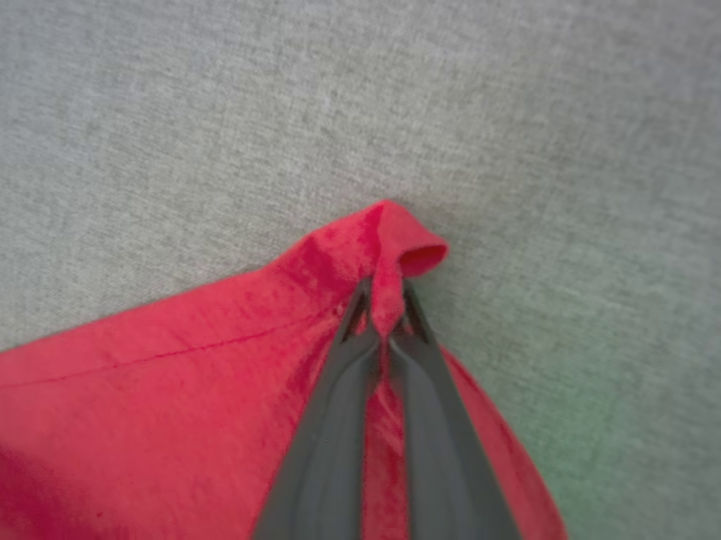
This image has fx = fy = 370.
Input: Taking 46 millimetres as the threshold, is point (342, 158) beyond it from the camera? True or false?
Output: True.
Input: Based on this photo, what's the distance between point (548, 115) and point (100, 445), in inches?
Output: 6.1 inches.
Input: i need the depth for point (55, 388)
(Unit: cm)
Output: 11.6 centimetres.
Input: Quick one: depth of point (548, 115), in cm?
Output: 8.1 centimetres.
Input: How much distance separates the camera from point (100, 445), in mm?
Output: 114 millimetres.
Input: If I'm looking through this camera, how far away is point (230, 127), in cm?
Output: 9.6 centimetres.
